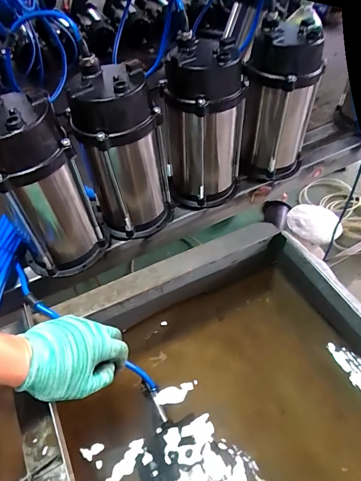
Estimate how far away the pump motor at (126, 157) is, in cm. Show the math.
Edges: (92, 54), (152, 233)
True span ≈ 30.0 cm
Span in pixels = √((152 − 92)² + (233 − 54)²) = 189 px
Focal length ≈ 350 px
Distance = focal length × true span ÷ span in pixels = 350 × 30.0 ÷ 189 = 55.6 cm
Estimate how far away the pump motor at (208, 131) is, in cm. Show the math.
Edges: (207, 39), (191, 208)
True span ≈ 29.2 cm
Span in pixels = √((207 − 191)² + (208 − 39)²) = 170 px
Distance = focal length × true span ÷ span in pixels = 350 × 29.2 ÷ 170 = 60.1 cm
